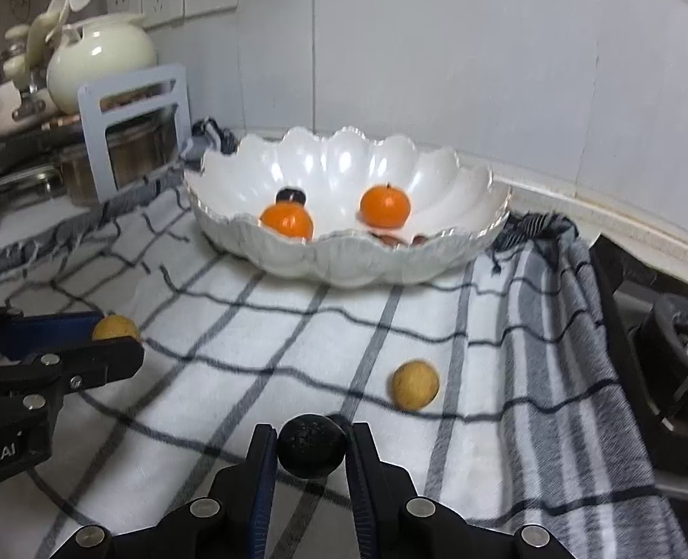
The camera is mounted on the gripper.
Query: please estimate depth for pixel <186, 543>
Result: about 0.059 m
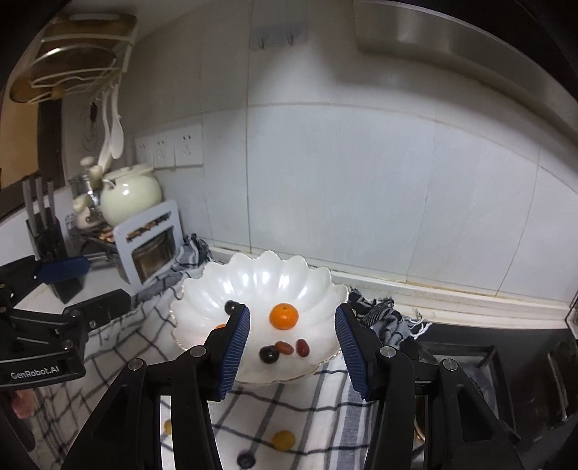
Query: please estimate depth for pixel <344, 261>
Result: about 0.437 m
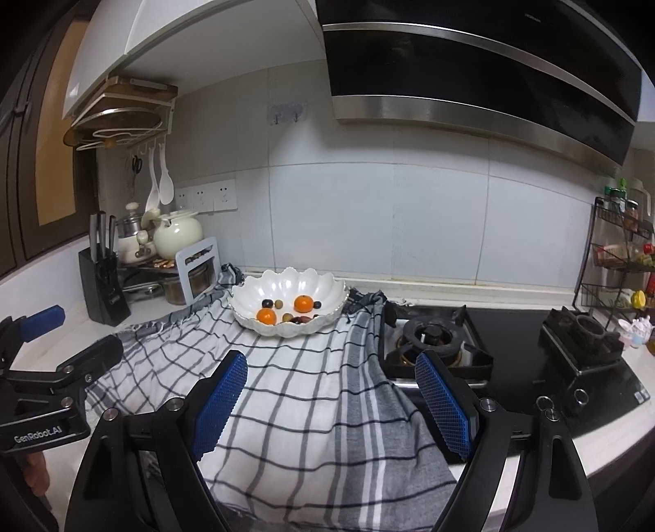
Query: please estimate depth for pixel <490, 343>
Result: about 0.467 m
